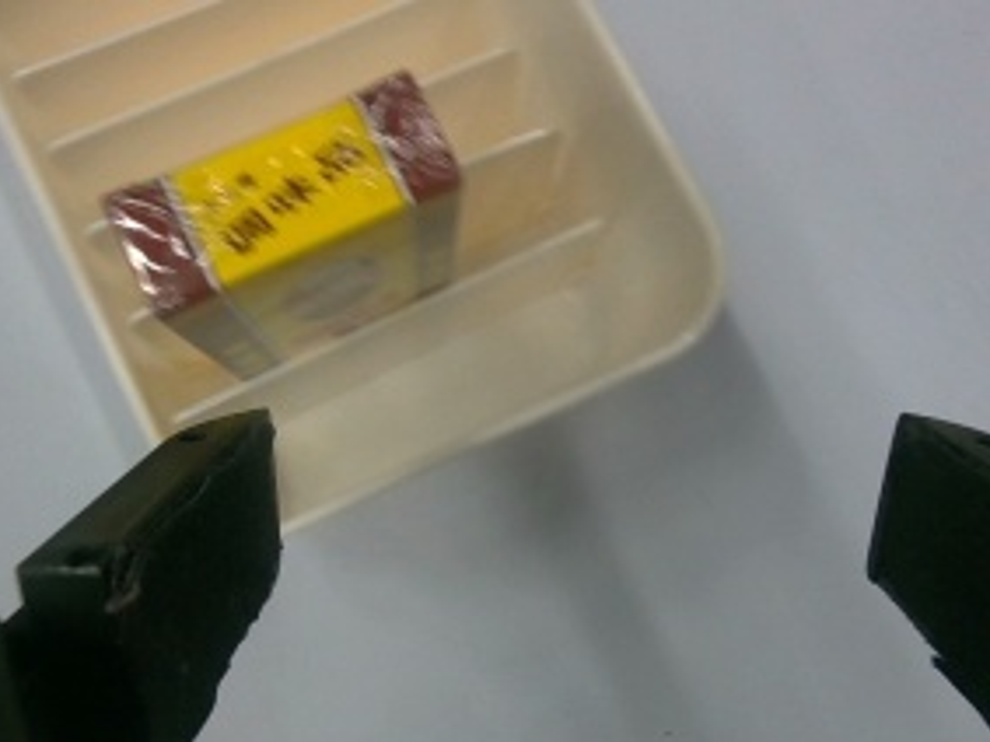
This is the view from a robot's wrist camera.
Q1. In the robot's view, is the yellow label wider than 4.5 cm?
A1. no

Q2. Right or left? Which way must the yellow label be moved for it to appear horizontally centred in the photo?
A2. right

Q3. For the yellow label seen at (295, 187) to reach the location of the small box seen at (285, 239), what distances along the camera's left/right, up/down and forward/back are needed?
A3. 0 cm to the left; 1 cm down; 0 cm back

